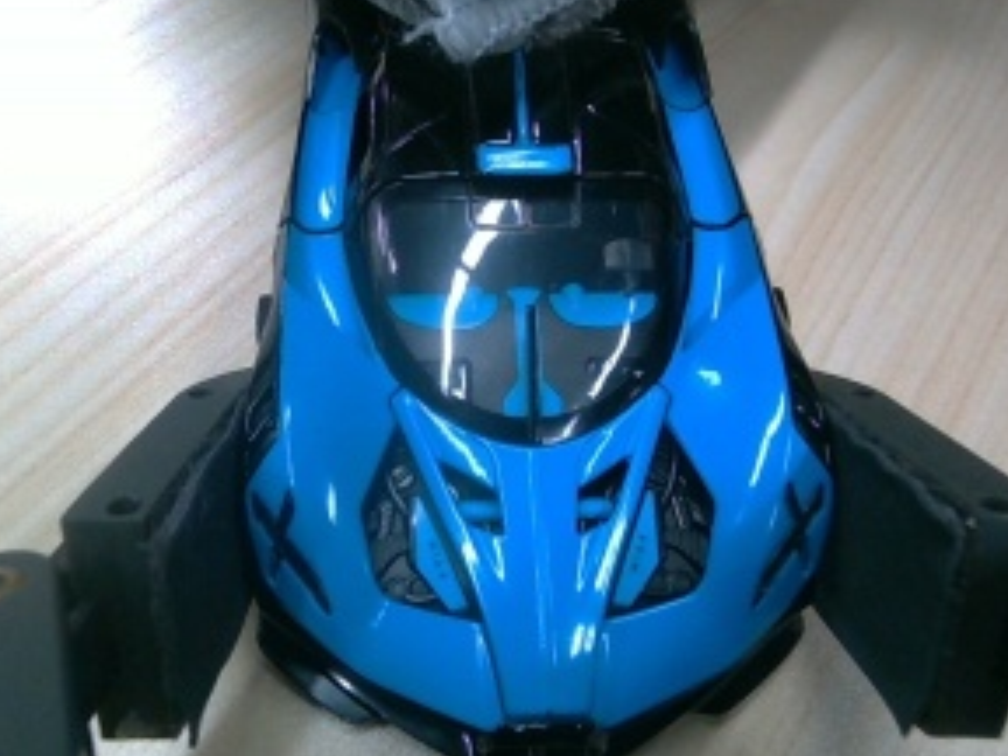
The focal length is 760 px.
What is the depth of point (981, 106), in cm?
15.0
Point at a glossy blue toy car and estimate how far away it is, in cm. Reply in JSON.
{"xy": [537, 449], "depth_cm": 7.7}
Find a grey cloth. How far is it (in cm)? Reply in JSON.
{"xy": [491, 1], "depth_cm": 7.8}
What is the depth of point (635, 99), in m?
0.091
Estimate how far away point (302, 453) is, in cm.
7.6
